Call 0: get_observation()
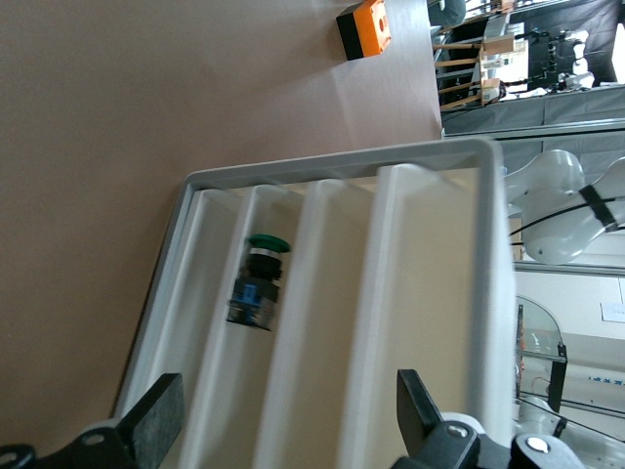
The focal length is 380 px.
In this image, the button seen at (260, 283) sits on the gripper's left.
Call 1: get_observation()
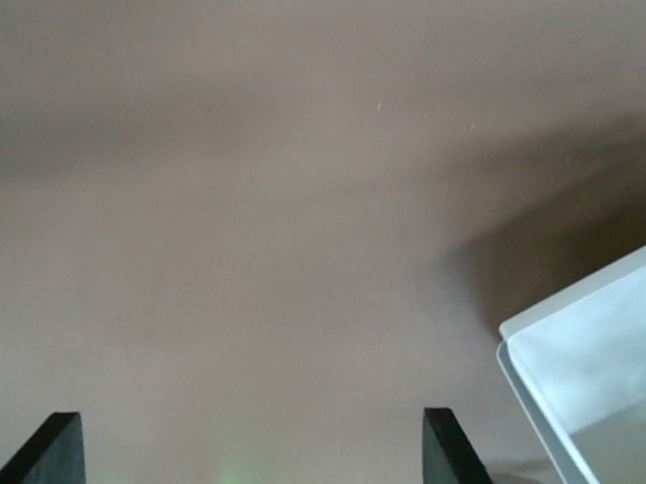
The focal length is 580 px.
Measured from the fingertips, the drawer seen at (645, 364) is 38.5 cm away.
